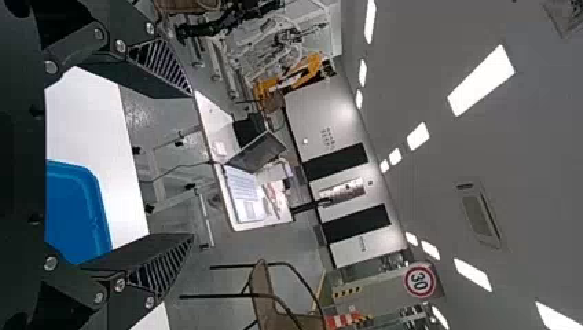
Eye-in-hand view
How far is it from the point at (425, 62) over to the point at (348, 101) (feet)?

15.4

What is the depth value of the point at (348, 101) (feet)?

28.4

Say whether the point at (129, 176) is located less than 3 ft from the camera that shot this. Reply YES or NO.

YES

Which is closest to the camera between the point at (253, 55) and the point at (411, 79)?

point at (411, 79)

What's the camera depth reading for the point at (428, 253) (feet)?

23.5

